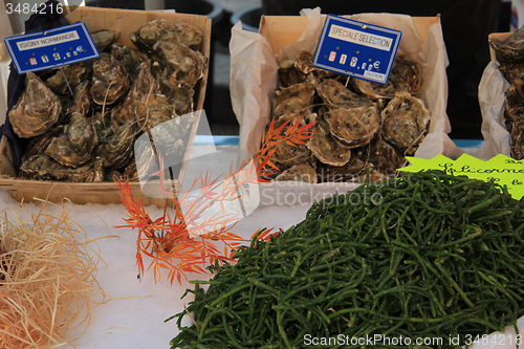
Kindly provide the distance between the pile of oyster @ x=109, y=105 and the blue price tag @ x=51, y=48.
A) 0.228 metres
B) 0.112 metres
B
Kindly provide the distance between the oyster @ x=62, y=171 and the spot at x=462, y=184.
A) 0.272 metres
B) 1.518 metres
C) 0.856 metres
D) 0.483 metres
D
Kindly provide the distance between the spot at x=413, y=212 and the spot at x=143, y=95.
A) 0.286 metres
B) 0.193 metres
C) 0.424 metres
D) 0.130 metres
C
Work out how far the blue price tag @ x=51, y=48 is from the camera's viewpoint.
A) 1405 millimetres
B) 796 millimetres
B
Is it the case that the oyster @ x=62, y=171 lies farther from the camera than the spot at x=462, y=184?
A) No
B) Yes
B
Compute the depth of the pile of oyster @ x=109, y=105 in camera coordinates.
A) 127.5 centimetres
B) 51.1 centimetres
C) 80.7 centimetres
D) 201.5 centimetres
C
